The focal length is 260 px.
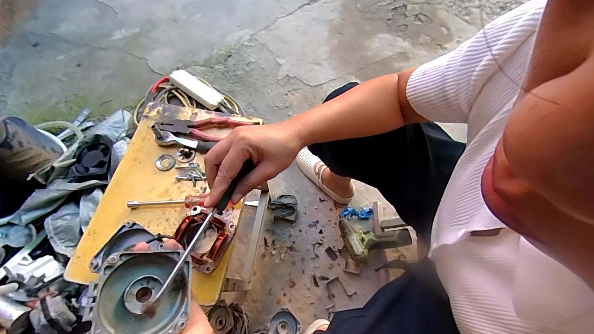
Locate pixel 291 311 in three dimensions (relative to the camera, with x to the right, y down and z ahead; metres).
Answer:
(-0.016, 0.425, 0.752)

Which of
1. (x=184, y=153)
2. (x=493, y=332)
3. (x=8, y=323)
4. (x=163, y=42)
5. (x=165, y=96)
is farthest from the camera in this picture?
(x=163, y=42)

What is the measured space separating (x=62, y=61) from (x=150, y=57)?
355mm

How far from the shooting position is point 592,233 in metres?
0.074

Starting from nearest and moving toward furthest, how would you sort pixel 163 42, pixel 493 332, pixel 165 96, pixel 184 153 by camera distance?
pixel 493 332 → pixel 184 153 → pixel 165 96 → pixel 163 42

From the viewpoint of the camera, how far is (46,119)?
1.010 metres

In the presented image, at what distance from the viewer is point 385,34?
1232mm

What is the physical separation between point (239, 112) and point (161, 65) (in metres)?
0.454

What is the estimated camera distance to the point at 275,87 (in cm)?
110.0

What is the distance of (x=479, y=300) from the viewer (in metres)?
0.239

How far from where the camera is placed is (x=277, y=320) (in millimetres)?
736

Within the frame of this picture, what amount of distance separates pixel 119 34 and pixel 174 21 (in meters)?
0.257

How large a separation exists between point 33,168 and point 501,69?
1.085 meters

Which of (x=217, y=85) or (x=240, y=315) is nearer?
(x=240, y=315)

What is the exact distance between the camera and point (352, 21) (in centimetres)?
129.2

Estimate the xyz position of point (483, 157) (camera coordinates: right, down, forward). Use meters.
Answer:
(0.188, -0.010, 0.257)

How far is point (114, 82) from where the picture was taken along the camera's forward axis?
1099 mm

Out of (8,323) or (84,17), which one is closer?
(8,323)

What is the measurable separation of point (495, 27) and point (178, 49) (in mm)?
1272

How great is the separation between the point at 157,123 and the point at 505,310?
0.548m

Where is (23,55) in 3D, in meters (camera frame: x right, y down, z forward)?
(-1.170, -0.477, 1.092)

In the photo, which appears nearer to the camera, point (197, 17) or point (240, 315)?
point (240, 315)

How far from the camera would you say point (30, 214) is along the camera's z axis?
0.726 m
